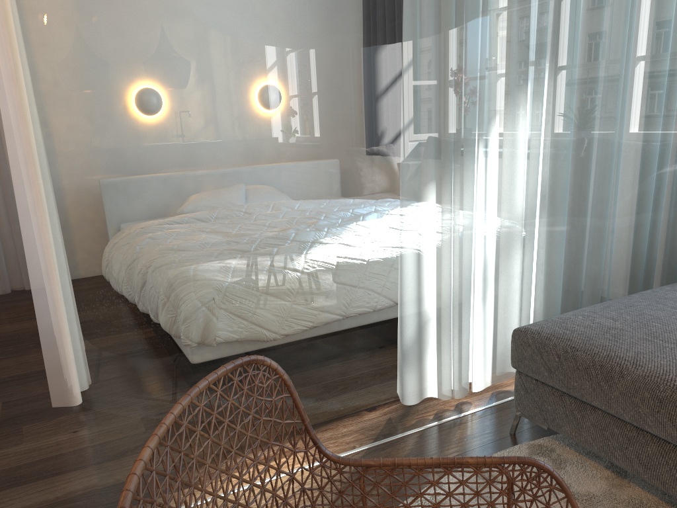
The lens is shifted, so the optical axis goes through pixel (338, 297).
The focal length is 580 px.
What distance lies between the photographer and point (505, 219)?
2062mm

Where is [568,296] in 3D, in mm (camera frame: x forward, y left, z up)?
(2311, -911, 8)

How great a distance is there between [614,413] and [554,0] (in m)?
1.34

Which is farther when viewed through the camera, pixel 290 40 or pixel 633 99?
pixel 633 99

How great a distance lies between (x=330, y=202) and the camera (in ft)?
5.68

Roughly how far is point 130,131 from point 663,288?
1886 millimetres

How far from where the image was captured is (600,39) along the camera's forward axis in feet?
6.78

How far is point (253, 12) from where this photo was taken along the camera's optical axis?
4.92ft

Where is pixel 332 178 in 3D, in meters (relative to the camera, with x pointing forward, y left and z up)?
(1.72, 0.02, 0.35)

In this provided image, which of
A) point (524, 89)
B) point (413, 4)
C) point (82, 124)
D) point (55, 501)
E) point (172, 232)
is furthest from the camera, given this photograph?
point (524, 89)

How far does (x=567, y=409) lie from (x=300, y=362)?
831 mm

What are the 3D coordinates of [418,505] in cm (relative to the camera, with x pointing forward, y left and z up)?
(117, -16, -41)

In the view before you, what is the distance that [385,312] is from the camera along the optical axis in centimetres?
192

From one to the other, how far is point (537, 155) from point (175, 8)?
1.29 metres

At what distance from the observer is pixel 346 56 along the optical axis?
1.64 m

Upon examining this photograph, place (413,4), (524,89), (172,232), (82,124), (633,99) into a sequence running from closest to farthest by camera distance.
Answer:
(82,124)
(172,232)
(413,4)
(524,89)
(633,99)

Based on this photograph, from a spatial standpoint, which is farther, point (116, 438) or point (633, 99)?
point (633, 99)

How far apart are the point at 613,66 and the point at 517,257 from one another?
78 cm

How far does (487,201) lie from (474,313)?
398 millimetres

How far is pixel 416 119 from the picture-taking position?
180 cm

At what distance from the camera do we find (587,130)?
2143 millimetres

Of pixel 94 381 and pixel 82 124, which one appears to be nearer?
pixel 82 124

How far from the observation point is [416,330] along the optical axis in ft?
6.55
